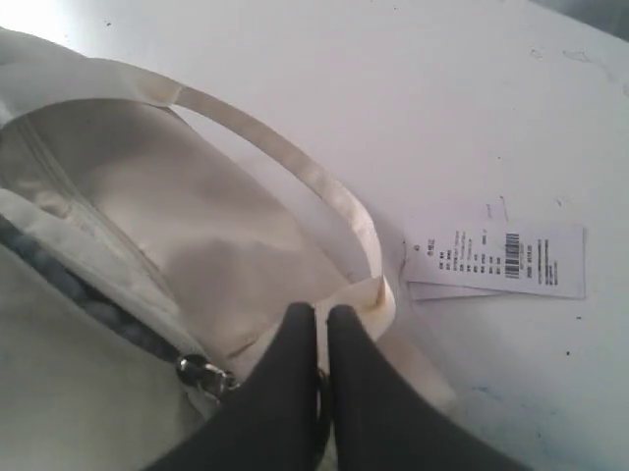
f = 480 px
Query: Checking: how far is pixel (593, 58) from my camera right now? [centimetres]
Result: 35.3
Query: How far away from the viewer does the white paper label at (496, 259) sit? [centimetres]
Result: 31.4
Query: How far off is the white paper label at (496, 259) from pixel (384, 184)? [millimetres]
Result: 92
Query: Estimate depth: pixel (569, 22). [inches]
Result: 14.5
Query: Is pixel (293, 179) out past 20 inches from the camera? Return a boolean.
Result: False
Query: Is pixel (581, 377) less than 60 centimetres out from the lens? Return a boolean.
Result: True
